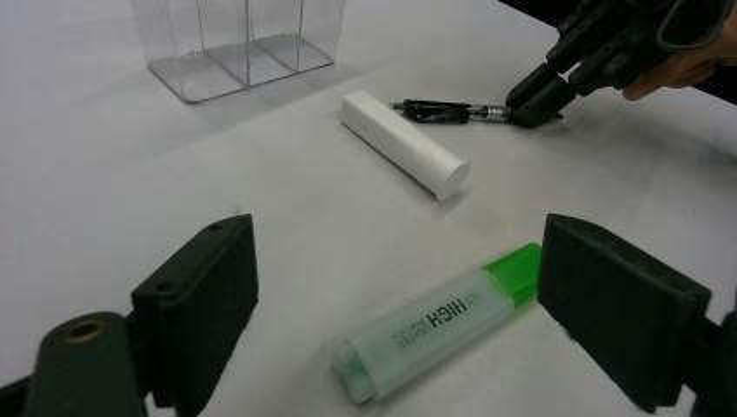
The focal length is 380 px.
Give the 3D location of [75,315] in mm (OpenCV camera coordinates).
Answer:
(-108, 39, 138)

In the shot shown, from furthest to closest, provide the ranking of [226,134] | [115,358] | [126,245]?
[226,134] > [126,245] > [115,358]

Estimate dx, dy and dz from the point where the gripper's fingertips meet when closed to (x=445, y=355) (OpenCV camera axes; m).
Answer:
(0.021, 0.051, 0.036)

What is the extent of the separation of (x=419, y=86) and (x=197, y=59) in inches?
6.71

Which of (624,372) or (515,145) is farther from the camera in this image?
(515,145)

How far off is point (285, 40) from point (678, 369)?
259 mm

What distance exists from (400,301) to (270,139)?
0.12 meters

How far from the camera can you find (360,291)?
17.0cm

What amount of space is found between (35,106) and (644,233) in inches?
14.48

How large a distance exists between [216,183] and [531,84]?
0.24 m

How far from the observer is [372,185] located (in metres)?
0.22

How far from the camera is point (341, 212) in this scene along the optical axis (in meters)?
0.20

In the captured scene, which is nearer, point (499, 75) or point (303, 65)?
point (303, 65)

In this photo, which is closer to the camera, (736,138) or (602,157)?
(602,157)

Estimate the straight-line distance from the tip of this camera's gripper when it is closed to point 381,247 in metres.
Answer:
0.08

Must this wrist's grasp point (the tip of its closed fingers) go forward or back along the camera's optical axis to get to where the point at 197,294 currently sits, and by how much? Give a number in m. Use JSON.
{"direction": "back", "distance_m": 0.046}

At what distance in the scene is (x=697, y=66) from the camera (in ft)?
0.84

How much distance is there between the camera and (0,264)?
0.476 feet

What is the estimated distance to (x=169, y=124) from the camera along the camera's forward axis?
0.718 feet

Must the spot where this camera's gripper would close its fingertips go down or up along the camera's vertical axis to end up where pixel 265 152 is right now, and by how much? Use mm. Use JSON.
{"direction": "up", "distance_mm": 41}

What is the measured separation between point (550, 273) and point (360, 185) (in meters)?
0.14

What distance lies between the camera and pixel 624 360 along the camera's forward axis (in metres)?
0.07

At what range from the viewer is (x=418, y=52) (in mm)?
353

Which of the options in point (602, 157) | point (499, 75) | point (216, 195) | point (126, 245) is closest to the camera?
point (126, 245)

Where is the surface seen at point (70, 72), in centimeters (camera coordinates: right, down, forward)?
(-18.5, -8.5, 23.3)

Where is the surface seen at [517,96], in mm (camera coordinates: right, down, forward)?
(115, -87, 292)

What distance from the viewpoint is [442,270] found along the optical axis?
0.19m
